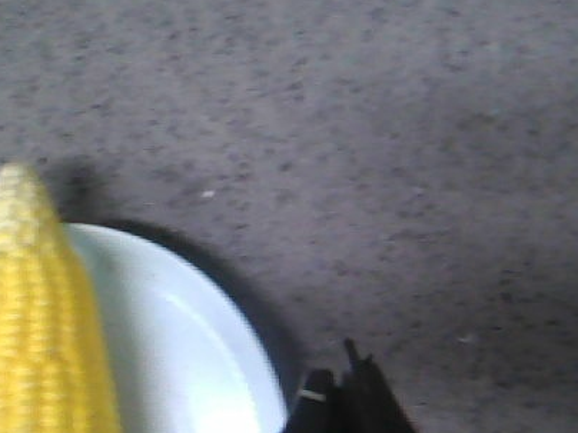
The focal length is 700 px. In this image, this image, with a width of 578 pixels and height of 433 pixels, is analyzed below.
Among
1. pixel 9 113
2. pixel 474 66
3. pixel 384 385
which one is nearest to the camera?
pixel 384 385

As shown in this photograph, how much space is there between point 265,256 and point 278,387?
50 mm

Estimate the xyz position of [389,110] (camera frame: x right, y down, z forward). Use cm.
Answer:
(4.0, -4.2, 27.6)

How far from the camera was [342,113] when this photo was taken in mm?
278

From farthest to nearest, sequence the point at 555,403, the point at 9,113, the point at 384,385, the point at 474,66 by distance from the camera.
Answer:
the point at 9,113
the point at 474,66
the point at 555,403
the point at 384,385

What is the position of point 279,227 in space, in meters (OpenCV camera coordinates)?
(-0.004, 0.004, 0.274)

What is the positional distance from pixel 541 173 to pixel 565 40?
0.178ft

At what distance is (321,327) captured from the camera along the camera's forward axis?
10.45 inches

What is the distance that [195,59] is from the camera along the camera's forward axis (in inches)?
11.42

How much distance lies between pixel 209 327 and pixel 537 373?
0.121 m

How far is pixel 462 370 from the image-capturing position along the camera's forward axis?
0.837 feet

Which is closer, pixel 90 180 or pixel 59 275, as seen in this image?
pixel 59 275

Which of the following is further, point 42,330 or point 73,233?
point 73,233

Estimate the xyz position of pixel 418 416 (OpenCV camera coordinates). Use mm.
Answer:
(47, 73, 255)

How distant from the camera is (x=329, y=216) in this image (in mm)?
272

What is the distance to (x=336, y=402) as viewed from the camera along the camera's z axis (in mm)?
99

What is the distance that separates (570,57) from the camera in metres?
0.271

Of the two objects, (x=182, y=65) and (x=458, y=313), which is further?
(x=182, y=65)

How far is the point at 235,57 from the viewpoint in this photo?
0.288 metres

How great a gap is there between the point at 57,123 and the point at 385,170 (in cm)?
13.3

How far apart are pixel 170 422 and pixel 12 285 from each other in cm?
7.7

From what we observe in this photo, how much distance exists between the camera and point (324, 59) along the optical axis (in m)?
0.283

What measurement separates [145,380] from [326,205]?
9.6 cm
